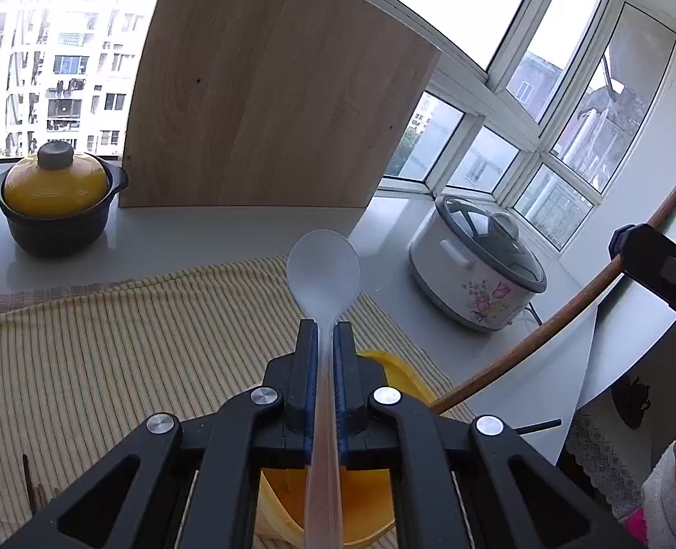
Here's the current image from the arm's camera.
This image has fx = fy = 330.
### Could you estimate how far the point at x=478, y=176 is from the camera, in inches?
55.9 in

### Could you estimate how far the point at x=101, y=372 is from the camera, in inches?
9.8 in

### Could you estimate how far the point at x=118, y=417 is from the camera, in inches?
9.1 in

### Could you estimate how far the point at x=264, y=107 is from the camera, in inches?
18.0 in

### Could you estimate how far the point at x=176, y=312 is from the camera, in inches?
13.5 in

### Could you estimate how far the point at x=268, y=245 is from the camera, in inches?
20.5 in

